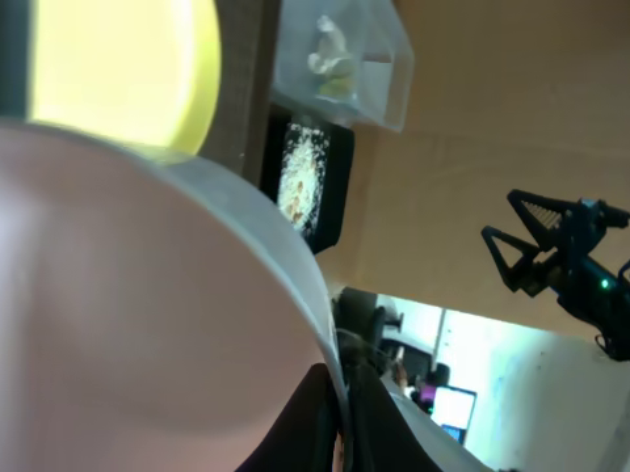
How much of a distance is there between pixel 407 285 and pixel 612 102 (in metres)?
0.597

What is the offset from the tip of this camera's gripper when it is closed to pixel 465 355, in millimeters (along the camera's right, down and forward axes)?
(1248, 965, 3382)

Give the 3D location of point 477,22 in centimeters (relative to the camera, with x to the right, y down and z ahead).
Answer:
(35.8, -47.1, 91.9)

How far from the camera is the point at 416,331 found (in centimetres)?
370.8

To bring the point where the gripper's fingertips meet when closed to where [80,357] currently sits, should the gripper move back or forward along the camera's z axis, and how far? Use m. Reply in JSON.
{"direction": "forward", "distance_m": 0.029}

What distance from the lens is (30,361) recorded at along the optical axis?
0.393 feet

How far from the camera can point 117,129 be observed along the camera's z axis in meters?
0.287

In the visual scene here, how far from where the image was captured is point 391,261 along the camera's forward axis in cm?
106.5

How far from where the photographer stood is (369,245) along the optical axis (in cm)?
107.6

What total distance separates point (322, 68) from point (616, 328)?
1.500ft

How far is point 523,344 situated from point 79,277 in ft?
12.267

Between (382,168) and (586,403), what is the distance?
3.264 meters

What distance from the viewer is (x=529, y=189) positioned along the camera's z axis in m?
0.931

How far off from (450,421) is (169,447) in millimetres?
3878

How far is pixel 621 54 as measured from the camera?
2.745 ft

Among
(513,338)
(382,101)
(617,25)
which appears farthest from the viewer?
(513,338)

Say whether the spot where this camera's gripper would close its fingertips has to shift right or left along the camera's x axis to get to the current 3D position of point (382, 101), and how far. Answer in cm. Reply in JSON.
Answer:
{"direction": "right", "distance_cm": 11.0}

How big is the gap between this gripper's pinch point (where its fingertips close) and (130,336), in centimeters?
6.2

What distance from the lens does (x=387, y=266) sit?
3.508 feet

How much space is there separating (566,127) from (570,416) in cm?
324.0

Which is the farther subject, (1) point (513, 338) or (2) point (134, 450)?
(1) point (513, 338)

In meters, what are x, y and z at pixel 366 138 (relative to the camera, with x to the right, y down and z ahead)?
(0.127, -0.238, 1.035)

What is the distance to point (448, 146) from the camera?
97.6 cm

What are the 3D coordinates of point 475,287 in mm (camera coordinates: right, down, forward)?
(386, 124, 1003)

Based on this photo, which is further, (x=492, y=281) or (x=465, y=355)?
(x=465, y=355)

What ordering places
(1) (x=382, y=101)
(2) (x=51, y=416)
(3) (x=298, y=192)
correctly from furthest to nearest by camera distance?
(1) (x=382, y=101) > (3) (x=298, y=192) > (2) (x=51, y=416)

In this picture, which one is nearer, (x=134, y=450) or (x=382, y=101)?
(x=134, y=450)
